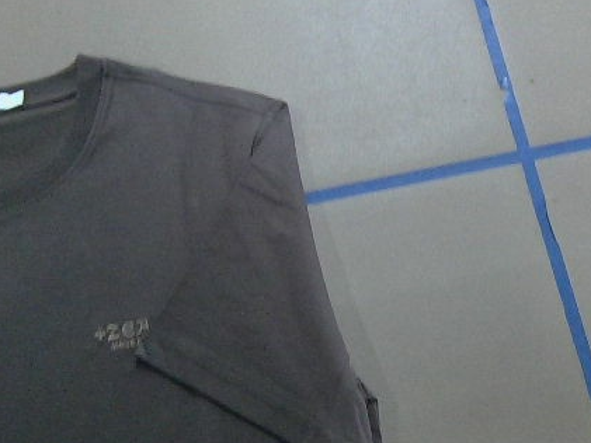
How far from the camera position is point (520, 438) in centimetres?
41.0

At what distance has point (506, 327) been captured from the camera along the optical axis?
0.433 metres

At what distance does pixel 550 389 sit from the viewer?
418 mm

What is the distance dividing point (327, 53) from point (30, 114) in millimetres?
225

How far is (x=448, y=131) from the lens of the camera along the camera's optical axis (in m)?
0.481

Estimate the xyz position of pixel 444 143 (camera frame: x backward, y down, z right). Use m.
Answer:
(-0.478, -0.058, 0.110)

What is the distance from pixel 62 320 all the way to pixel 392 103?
0.921ft

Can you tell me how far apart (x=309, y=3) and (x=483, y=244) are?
0.768ft

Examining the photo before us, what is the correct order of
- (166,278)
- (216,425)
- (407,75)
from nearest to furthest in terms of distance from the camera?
1. (216,425)
2. (166,278)
3. (407,75)

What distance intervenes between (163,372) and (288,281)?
10.2 centimetres

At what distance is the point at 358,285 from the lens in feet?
1.469

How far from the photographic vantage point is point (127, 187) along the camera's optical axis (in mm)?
478

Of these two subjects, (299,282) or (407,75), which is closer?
(299,282)

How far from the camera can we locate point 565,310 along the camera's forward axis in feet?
1.424

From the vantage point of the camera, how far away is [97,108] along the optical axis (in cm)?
50.0

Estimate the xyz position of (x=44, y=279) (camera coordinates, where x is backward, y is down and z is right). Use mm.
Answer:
(-461, 40, -171)

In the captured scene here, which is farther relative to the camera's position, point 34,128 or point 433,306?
point 34,128

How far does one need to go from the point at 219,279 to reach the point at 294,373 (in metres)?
0.083

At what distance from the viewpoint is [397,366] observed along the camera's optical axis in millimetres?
429

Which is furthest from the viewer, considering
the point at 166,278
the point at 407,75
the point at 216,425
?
the point at 407,75

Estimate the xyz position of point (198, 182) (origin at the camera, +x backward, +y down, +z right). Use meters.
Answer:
(-0.476, -0.027, -0.069)

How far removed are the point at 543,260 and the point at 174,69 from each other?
30.8 centimetres

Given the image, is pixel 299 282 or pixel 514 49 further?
pixel 514 49
